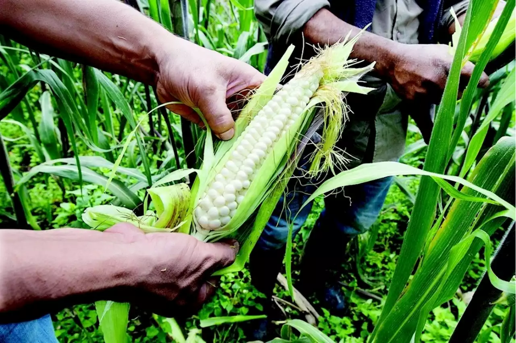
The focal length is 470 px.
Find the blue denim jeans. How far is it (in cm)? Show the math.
Pixel: (331, 217)
Opposite edges: (264, 229), (385, 197)
Apparent size = √((385 - 264)² + (229 - 197)²) = 125 px
Physical size ≈ 30.0 cm
Distance = focal length · physical size / apparent size = 470 · 30.0 / 125 = 112.8 cm
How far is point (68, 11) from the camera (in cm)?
74.6
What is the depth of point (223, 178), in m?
0.718
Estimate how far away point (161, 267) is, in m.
0.605
